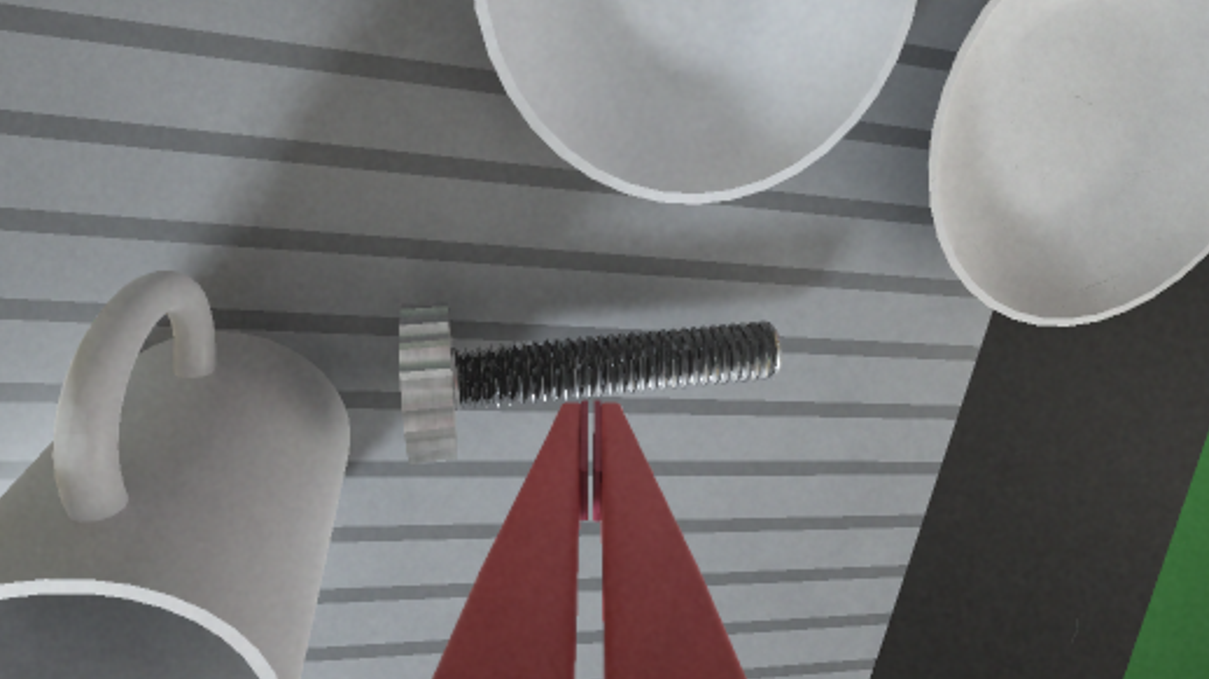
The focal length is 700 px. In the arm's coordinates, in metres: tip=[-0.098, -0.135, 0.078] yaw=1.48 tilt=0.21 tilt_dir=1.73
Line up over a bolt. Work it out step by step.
Bolt: pixel (558, 369)
Where the gripper would land: (524, 246)
Error right in the image ≈ 0.007 m
Error up in the image ≈ -0.032 m
Image right, in the arm's axes = (cos(yaw), sin(yaw)) = (cos(1.48), sin(1.48)) = (0.091, 0.996)
Image up, in the arm's axes = (-sin(yaw), cos(yaw)) = (-0.996, 0.091)
Move = error right · image right + error up · image up = 0.007 · (0.091, 0.996) + (-0.032) · (-0.996, 0.091) = (0.033, 0.004) m
New position = tip + move = (-0.098, -0.135) + (0.033, 0.004) = (-0.065, -0.131) m
Length of the move = √(0.033² + 0.004²) = 0.033 m
Lined up to begin with (within 0.02 m)? 0.033 ≥ 0.02, so no
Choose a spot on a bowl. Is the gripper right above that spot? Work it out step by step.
Bowl: pixel (696, 3)
Where the gripper would land: (524, 246)
Error right in the image ≈ 0.053 m
Error up in the image ≈ 0.075 m
Image right, in the arm's axes = (cos(yaw), sin(yaw)) = (cos(1.48), sin(1.48)) = (0.091, 0.996)
Image up, in the arm's axes = (-sin(yaw), cos(yaw)) = (-0.996, 0.091)
Move = error right · image right + error up · image up = 0.053 · (0.091, 0.996) + 0.075 · (-0.996, 0.091) = (-0.070, 0.060) m
New position = tip + move = (-0.098, -0.135) + (-0.070, 0.060) = (-0.168, -0.075) m
Length of the move = √((-0.070)² + 0.060²) = 0.092 m
Lined up (within 0.02 m)? 0.092 ≥ 0.02, so no
